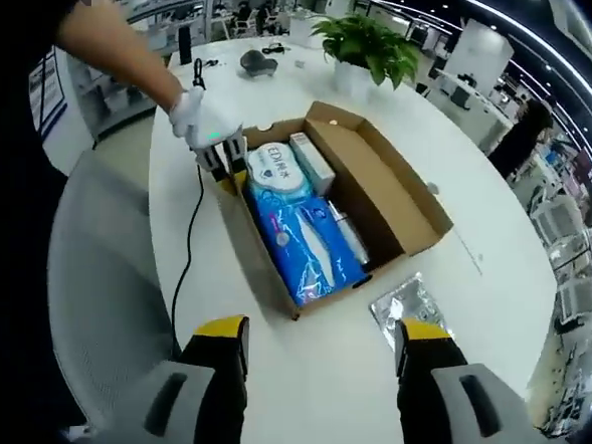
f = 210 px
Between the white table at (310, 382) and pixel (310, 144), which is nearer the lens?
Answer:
The white table at (310, 382) sits closer.
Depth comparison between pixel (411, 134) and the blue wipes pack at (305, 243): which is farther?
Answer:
Pixel (411, 134), I'd say.
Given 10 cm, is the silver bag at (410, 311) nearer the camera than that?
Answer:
No
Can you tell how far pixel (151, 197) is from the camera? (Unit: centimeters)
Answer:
Its depth is about 33.1 cm.
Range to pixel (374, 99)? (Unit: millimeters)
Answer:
639 mm from the camera.
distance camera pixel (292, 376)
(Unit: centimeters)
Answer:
About 22.3 cm.
